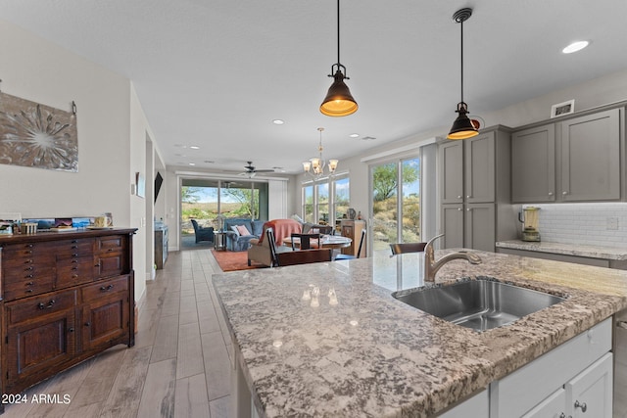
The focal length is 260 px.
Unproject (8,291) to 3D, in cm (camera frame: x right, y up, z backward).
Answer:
(-189, -51, -164)

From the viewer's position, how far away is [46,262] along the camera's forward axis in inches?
71.3

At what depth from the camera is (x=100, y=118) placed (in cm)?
256

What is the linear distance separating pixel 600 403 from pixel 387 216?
481 centimetres

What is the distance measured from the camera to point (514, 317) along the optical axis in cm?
125

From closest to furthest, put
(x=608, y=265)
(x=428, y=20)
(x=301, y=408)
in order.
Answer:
(x=301, y=408) → (x=428, y=20) → (x=608, y=265)

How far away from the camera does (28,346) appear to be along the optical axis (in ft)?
5.60

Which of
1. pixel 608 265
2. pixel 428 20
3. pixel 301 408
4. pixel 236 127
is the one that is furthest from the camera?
pixel 236 127

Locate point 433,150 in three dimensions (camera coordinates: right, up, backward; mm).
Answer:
(2046, 1002, -4508)

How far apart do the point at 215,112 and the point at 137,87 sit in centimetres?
96

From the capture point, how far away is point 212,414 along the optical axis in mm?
1579

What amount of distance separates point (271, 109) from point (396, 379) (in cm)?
359

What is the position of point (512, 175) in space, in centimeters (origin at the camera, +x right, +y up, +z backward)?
(245, 41, -326)

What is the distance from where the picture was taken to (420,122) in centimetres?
416

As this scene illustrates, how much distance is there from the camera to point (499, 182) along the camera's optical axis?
10.3ft

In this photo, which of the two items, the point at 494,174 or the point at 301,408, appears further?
the point at 494,174

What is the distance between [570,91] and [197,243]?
9126 mm

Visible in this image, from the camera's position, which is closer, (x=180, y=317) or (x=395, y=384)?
(x=395, y=384)

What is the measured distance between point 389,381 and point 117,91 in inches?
135

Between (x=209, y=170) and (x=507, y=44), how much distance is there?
27.1ft

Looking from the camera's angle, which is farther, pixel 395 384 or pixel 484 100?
pixel 484 100

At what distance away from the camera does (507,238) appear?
3230mm

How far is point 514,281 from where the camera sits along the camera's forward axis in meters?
1.29
